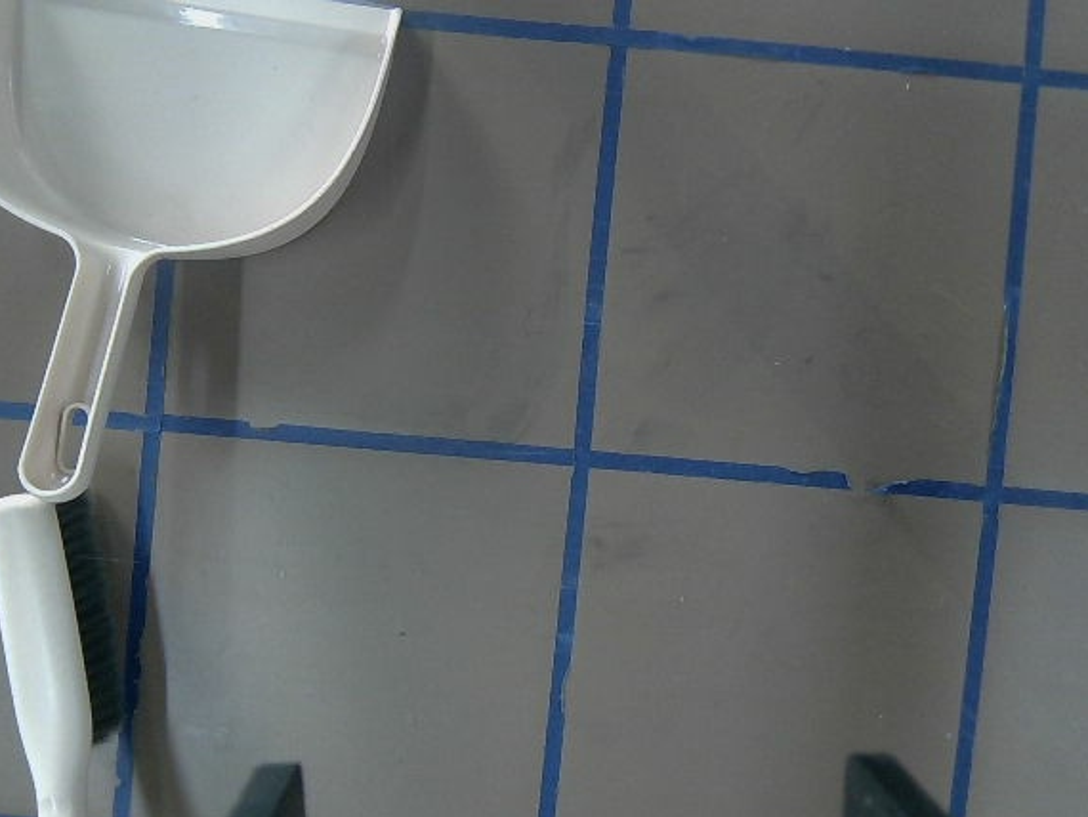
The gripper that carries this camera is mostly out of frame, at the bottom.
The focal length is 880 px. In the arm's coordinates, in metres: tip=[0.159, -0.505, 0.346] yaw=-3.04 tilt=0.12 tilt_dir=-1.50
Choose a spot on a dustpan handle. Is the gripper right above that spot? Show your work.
Dustpan handle: pixel (94, 325)
Where the gripper would land: (526, 577)
Gap right in the image ≈ -0.219 m
Gap up in the image ≈ 0.138 m
Image right, in the arm's axes = (cos(yaw), sin(yaw)) = (cos(-3.04), sin(-3.04)) = (-0.995, -0.101)
Image up, in the arm's axes = (-sin(yaw), cos(yaw)) = (0.101, -0.995)
Move = gap right × image right + gap up × image up = -0.219 × (-0.995, -0.101) + 0.138 × (0.101, -0.995) = (0.232, -0.115) m
New position = tip + move = (0.159, -0.505) + (0.232, -0.115) = (0.391, -0.620) m
Length of the move = √(0.232² + (-0.115)²) = 0.259 m
Lined up (within 0.02 m)? 0.259 ≥ 0.02, so no
